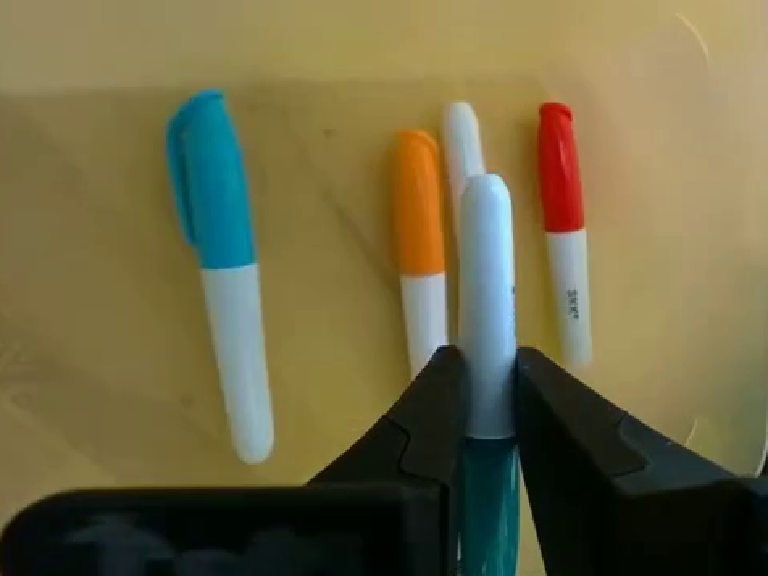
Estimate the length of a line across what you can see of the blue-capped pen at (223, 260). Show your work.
True span ~ 9.0 cm
Opposite edges: (193, 96), (260, 462)
Span in the image = sqrt((260 - 193)**2 + (462 - 96)**2) = 372 px
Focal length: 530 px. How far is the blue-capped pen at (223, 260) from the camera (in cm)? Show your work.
Distance from the camera = focal length * true span / span in the image = 530 * 9.0 / 372 = 12.8 cm
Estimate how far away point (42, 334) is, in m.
0.117
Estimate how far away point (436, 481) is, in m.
0.058
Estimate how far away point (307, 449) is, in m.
0.151
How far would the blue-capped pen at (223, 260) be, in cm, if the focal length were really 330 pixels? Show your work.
Distance from the camera = focal length * true span / span in the image = 330 * 9.0 / 372 = 8.0 cm
